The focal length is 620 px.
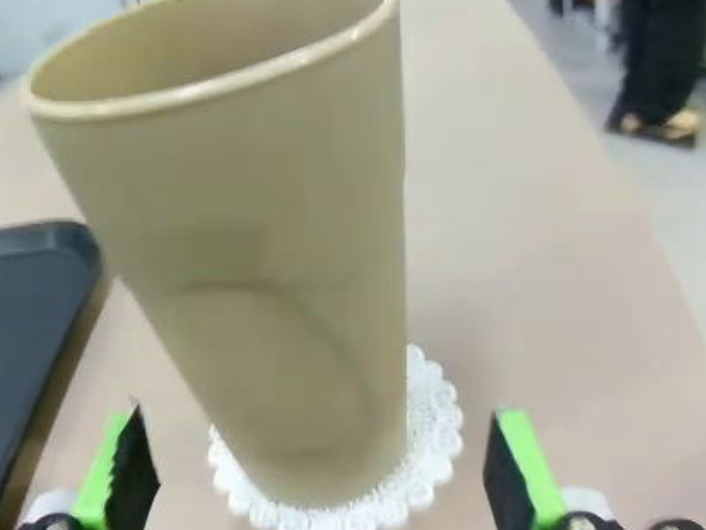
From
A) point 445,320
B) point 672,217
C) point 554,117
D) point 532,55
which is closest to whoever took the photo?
point 445,320

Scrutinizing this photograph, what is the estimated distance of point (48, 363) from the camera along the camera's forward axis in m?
0.260

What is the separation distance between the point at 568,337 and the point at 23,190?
15.55 inches

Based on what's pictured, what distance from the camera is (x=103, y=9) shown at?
359.0cm

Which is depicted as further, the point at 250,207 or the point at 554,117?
the point at 554,117

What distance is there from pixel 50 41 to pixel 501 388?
4335mm

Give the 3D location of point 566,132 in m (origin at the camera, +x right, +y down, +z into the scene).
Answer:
(0.137, -0.084, 0.374)

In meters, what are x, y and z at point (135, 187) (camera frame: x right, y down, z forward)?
(-0.038, -0.014, 0.104)

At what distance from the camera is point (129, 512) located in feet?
0.364

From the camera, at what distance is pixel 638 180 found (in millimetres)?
1755

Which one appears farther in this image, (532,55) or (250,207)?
(532,55)

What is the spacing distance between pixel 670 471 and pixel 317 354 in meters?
0.139

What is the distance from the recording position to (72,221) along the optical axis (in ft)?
1.138

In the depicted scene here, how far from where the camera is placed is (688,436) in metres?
0.200

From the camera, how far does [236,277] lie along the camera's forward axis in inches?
4.76

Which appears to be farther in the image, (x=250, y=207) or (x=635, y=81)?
(x=635, y=81)

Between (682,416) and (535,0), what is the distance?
11.471 ft

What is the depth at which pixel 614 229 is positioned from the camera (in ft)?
0.964

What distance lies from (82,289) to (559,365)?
0.754 ft

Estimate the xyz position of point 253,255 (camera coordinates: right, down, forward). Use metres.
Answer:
(-0.019, -0.002, 0.117)

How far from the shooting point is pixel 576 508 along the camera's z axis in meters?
0.098

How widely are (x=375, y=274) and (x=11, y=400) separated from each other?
0.204 m

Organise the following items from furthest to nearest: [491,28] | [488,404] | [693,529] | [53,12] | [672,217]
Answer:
[53,12] > [672,217] > [491,28] > [488,404] > [693,529]
